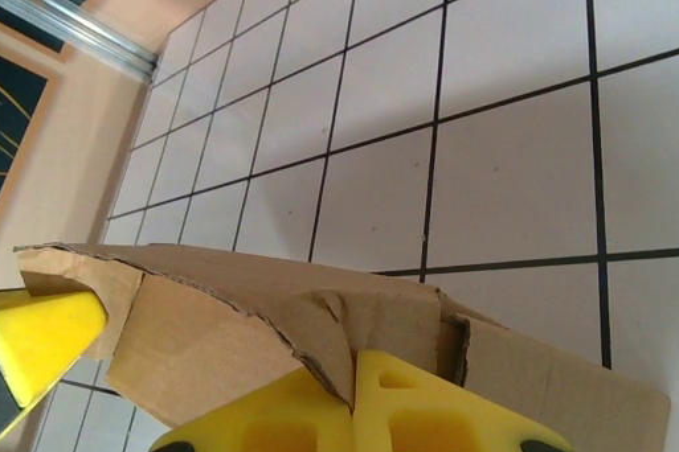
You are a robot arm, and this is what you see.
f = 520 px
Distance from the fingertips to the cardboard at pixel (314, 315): 1.9 centimetres.
